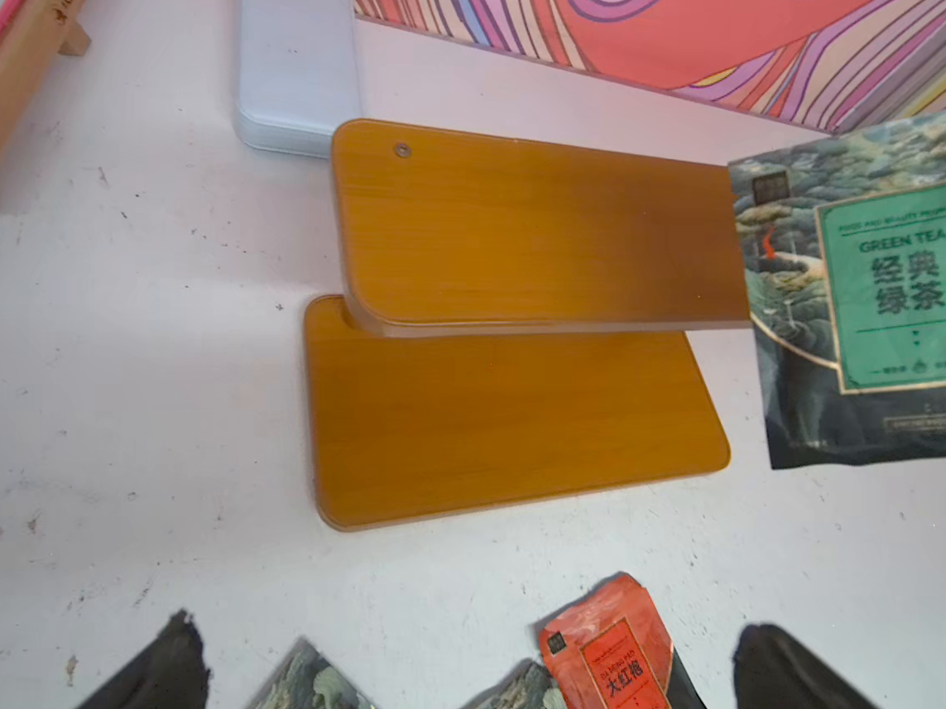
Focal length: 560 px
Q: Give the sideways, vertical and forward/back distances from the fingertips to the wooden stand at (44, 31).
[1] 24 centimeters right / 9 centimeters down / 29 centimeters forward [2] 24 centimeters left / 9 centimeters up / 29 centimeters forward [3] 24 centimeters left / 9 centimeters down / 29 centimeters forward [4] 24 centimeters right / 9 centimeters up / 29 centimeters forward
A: 2
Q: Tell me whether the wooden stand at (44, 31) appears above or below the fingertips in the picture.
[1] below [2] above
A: 2
